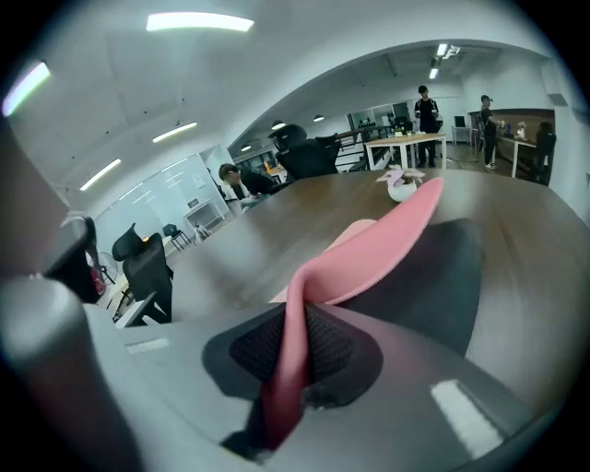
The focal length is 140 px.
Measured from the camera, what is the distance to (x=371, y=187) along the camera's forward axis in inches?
15.25

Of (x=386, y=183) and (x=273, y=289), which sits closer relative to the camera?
(x=273, y=289)

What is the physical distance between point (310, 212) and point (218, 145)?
5.867 metres

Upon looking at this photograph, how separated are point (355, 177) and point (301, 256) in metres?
0.452

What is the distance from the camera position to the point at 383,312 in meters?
0.120

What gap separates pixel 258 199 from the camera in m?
1.613

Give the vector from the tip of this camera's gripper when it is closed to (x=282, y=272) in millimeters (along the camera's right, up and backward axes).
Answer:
(-18, -14, -121)

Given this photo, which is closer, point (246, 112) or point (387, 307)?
point (387, 307)

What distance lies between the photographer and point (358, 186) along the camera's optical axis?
427mm

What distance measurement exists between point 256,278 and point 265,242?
0.369 feet

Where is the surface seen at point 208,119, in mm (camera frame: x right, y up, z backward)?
(-3102, 3979, -3502)

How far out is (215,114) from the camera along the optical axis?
3.534 m

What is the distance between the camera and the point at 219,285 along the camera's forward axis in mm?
252

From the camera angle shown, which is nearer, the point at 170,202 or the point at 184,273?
the point at 184,273

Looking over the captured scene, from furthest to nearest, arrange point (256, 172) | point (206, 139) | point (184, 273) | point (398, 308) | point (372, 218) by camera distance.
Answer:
point (206, 139) > point (256, 172) > point (184, 273) > point (372, 218) > point (398, 308)

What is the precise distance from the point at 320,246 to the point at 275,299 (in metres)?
0.121

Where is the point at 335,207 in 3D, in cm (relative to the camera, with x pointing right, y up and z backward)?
(10.0, 6.7, -35.7)

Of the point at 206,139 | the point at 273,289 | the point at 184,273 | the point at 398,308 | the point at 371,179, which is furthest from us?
the point at 206,139

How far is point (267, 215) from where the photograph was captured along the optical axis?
1.603ft

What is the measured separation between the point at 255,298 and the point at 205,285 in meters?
0.161

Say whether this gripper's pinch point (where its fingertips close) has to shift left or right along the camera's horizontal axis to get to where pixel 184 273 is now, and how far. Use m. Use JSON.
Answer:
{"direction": "left", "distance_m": 0.344}

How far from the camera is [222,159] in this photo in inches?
182.19

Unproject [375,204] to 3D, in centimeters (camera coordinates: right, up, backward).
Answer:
(18.7, 6.9, -30.1)

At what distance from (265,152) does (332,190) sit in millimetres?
5806

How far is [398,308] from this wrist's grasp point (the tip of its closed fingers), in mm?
117

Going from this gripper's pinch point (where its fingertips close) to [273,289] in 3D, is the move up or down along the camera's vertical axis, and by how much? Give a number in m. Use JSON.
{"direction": "down", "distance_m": 0.035}

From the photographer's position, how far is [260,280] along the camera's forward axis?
22.8 centimetres
